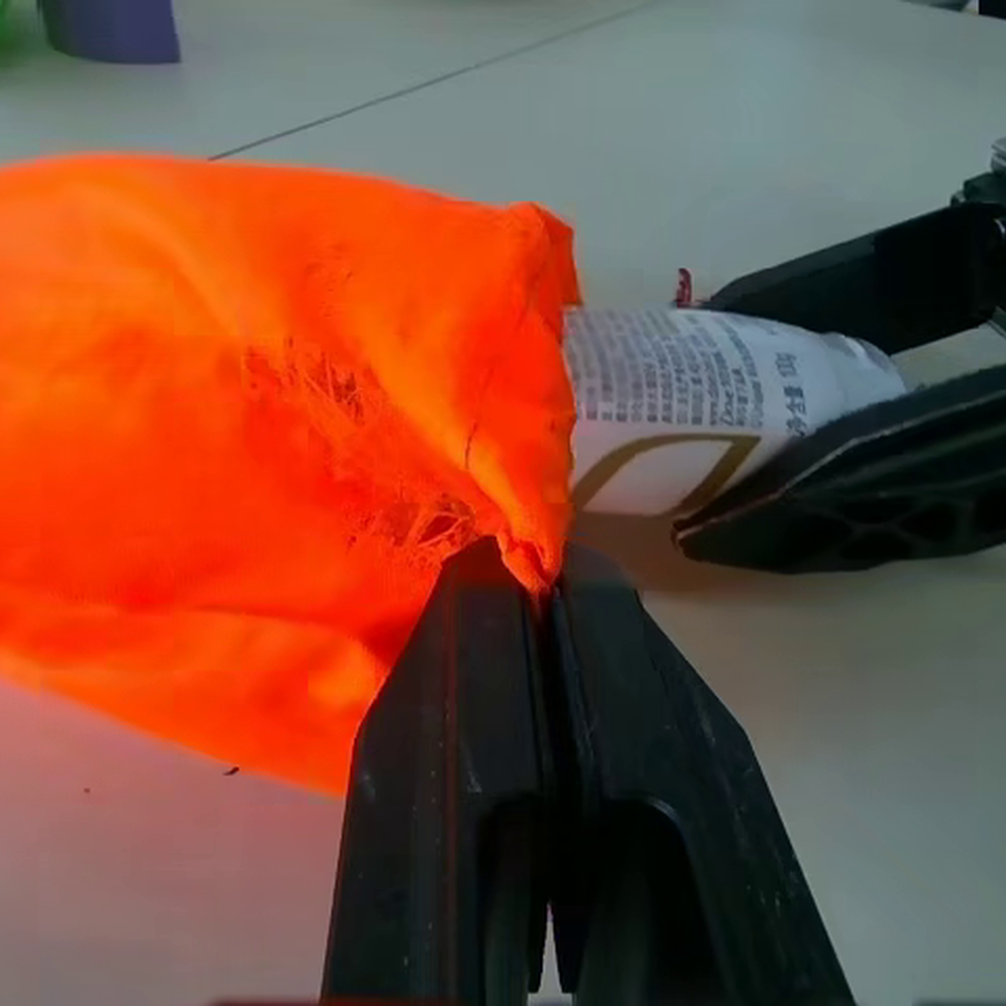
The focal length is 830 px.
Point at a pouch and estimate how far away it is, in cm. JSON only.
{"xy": [147, 399], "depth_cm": 12.1}
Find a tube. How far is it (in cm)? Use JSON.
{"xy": [692, 399], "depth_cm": 13.0}
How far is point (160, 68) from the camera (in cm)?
37.0
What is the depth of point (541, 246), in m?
0.108
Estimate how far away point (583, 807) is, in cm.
6.0
